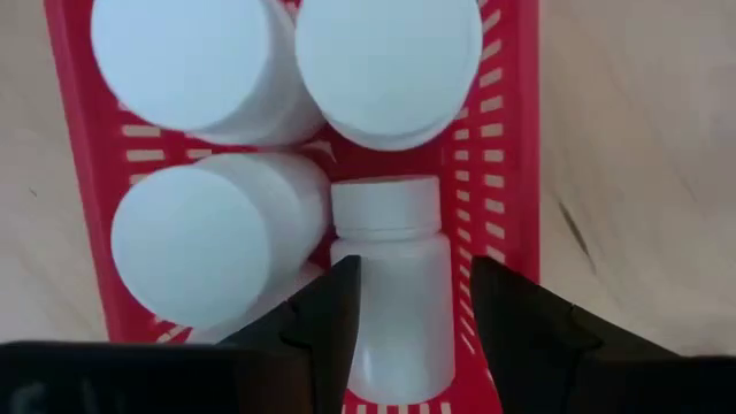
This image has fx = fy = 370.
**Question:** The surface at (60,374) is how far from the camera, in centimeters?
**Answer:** 3.5 centimeters

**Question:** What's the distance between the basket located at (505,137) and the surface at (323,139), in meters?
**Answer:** 0.070 meters

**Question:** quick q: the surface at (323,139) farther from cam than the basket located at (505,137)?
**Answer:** Yes

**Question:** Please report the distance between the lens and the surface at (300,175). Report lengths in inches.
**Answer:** 4.3 inches

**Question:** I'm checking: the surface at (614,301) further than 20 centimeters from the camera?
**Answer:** No

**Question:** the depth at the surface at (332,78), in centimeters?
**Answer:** 7.8 centimeters

